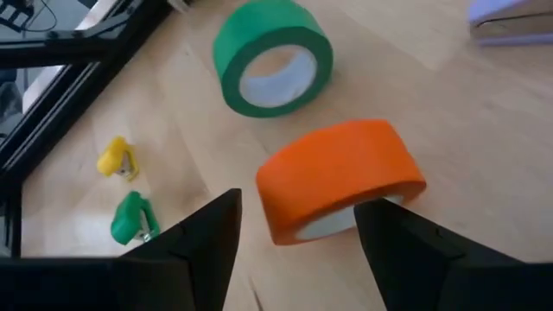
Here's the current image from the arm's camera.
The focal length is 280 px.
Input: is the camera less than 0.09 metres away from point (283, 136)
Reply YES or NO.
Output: NO.
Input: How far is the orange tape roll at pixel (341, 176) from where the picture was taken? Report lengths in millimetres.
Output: Approximately 85 millimetres.
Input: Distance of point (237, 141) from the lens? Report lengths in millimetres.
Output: Approximately 188 millimetres.
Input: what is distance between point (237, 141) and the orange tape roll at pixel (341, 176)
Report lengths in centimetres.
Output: Approximately 11.4 centimetres.
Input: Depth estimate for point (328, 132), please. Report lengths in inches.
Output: Approximately 3.7 inches.
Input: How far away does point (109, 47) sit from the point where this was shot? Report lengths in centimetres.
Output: Approximately 28.8 centimetres.
